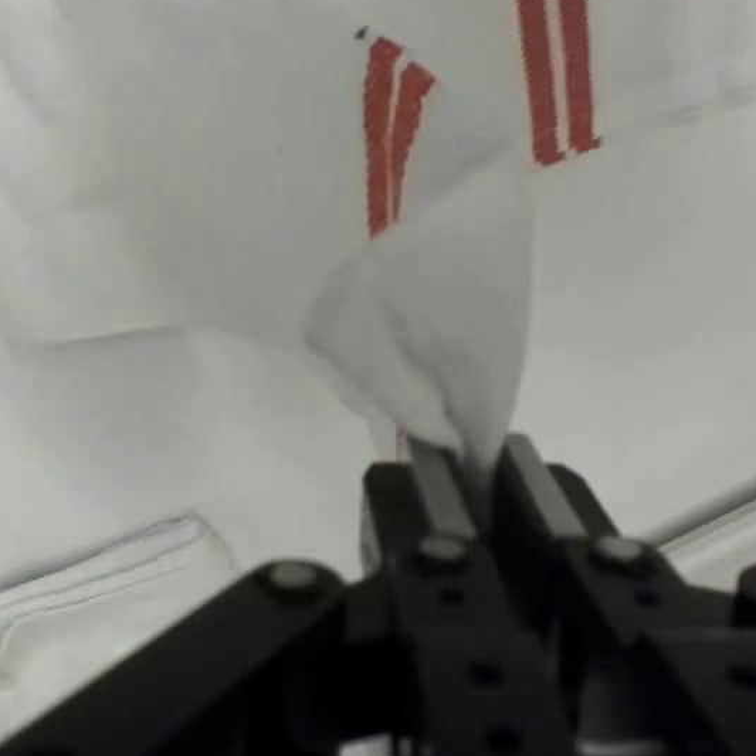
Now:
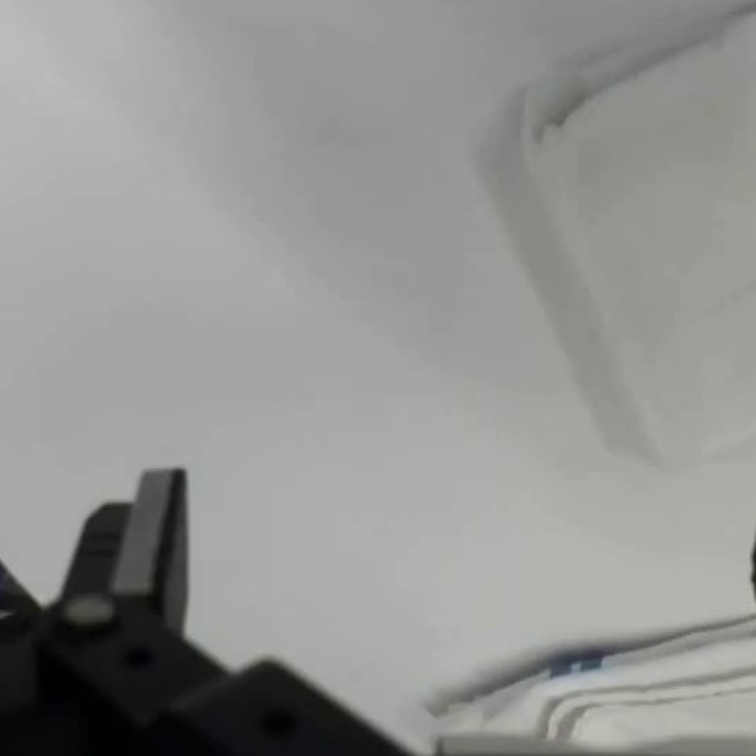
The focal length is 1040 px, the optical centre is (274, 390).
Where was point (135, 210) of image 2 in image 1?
out of view
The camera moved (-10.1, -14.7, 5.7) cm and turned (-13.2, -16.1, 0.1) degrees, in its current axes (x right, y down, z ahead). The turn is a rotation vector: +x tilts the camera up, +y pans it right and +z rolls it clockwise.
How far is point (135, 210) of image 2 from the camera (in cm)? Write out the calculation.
Same point in image 1: out of view, so can't triangulate
Depth by eye ≈ 35.6 cm
